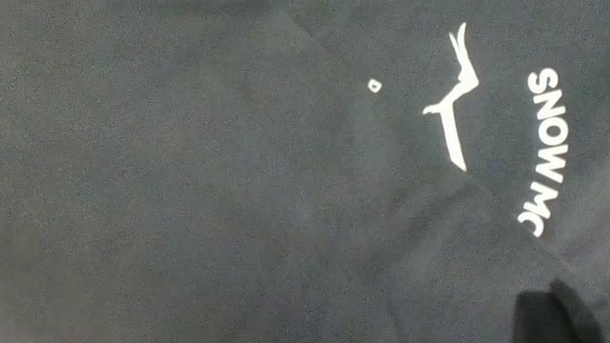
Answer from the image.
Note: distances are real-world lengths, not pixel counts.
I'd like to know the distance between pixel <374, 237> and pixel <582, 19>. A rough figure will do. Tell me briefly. Pixel <374, 237> and pixel <582, 19> sit about 98 millimeters from each other.
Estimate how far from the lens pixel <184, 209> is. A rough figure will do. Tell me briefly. Measured from the camera, pixel <184, 209> is 289 millimeters away.
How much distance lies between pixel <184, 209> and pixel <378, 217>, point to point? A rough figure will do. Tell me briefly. The distance of pixel <184, 209> from pixel <378, 217> is about 67 millimeters.
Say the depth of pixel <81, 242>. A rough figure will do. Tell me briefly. The camera is separated from pixel <81, 242> by 291 millimeters.
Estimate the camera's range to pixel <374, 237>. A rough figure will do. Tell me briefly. Pixel <374, 237> sits 275 millimeters from the camera.
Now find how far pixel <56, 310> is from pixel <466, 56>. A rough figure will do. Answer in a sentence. Taking depth into account, pixel <466, 56> and pixel <56, 310> are 161 millimeters apart.
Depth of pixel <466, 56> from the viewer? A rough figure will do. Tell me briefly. Pixel <466, 56> sits 259 millimeters from the camera.
